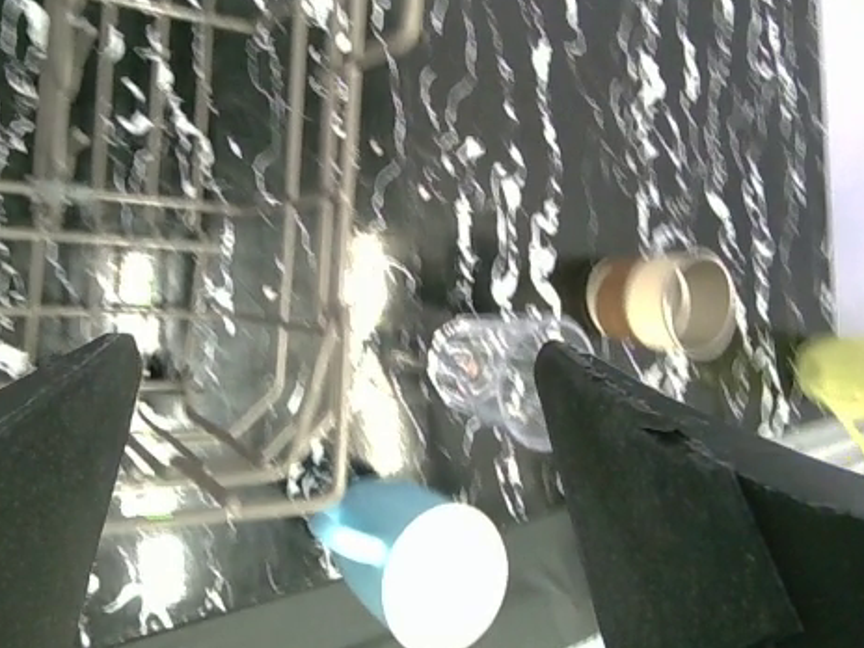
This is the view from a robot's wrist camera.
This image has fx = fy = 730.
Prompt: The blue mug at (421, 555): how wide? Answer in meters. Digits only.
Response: 0.112

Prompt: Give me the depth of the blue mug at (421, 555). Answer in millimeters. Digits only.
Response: 403

